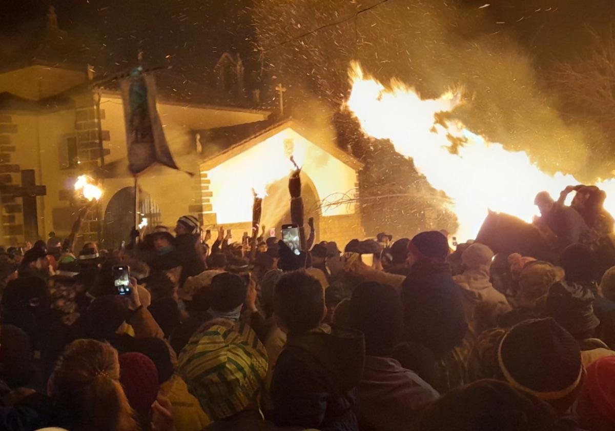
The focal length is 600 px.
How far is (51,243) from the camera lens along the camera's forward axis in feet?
31.1

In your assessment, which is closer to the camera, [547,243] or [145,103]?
[547,243]

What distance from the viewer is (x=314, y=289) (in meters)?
3.12

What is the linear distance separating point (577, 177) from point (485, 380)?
37.9 feet

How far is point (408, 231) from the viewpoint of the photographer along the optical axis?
60.0ft

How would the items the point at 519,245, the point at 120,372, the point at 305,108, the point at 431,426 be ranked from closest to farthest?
1. the point at 431,426
2. the point at 120,372
3. the point at 519,245
4. the point at 305,108

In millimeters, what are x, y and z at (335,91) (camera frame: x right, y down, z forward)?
(838, -3727, 17906)

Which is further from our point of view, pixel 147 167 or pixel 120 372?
pixel 147 167

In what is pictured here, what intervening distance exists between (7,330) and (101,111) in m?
13.1

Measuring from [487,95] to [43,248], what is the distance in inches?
390

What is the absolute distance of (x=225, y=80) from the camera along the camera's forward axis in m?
21.9

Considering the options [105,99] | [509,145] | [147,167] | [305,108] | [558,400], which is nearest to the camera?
[558,400]

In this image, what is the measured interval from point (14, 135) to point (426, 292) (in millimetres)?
13972

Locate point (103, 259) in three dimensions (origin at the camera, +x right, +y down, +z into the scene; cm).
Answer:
(-213, 46, 623)

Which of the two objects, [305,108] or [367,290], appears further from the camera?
[305,108]

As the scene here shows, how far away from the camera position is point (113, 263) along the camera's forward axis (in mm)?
4996

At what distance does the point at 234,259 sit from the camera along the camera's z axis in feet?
22.4

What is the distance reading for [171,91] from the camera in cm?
1880

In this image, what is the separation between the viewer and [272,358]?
11.3 feet

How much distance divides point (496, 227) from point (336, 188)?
12.0 m

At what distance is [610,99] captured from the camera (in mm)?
11695

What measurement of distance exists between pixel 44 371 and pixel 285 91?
1555cm

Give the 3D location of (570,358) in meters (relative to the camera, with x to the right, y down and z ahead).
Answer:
(1.02, 0.56, 2.32)
